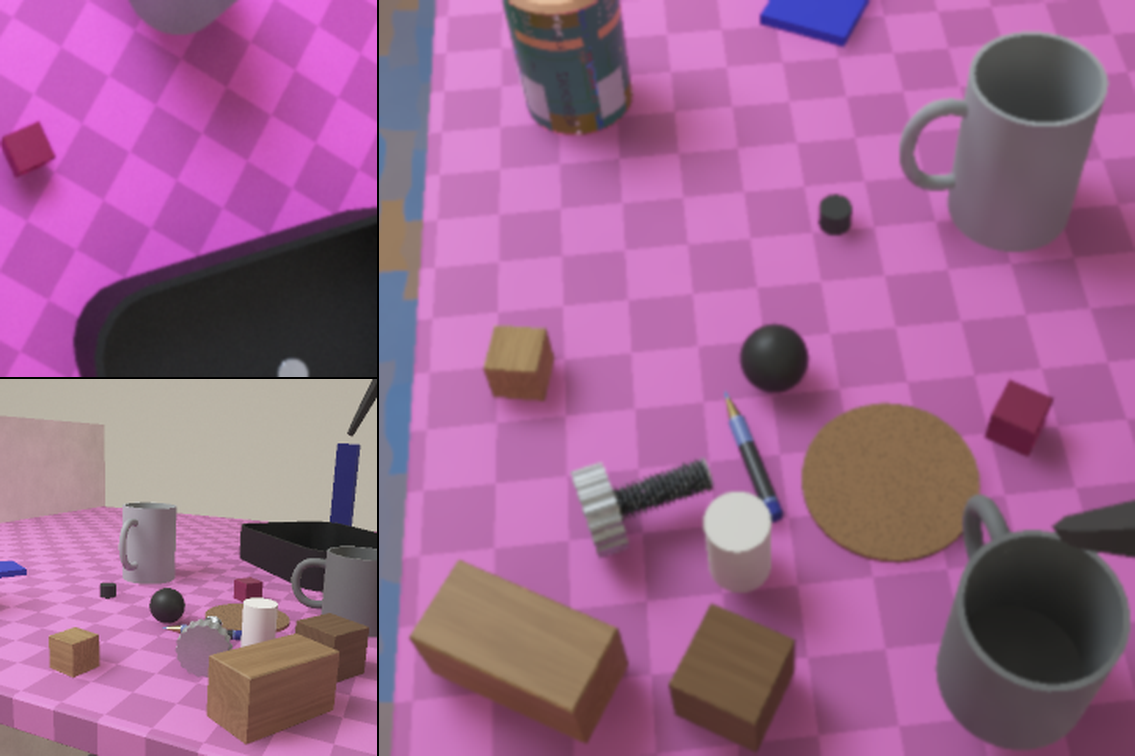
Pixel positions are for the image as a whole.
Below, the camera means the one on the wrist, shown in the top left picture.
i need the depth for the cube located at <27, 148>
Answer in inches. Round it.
14 inches, roughly.
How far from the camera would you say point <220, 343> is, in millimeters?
It's 429 millimeters away.
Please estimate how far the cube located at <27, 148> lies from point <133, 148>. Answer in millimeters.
Just about 84 millimeters.
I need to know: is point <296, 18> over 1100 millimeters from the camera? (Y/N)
N
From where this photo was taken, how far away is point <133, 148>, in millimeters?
420 millimeters or so.
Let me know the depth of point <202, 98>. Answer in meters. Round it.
About 0.44 meters.
